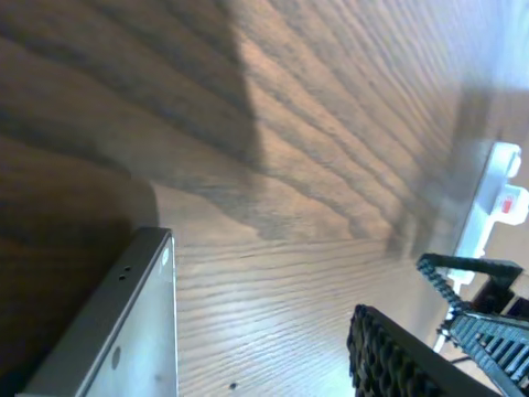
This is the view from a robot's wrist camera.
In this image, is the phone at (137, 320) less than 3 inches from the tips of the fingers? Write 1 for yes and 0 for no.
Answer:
1
